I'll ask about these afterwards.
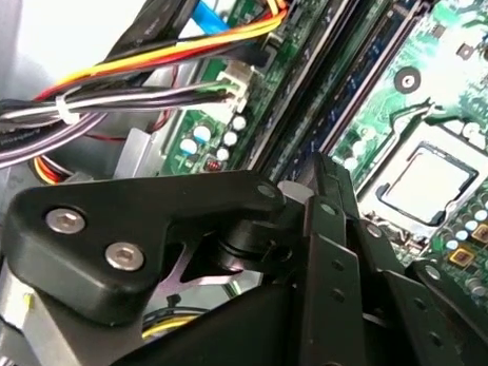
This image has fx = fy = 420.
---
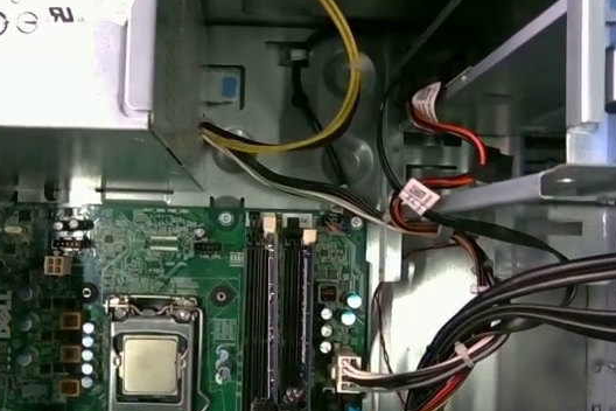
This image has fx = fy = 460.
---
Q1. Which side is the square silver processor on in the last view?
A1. left

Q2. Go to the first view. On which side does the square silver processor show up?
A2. right

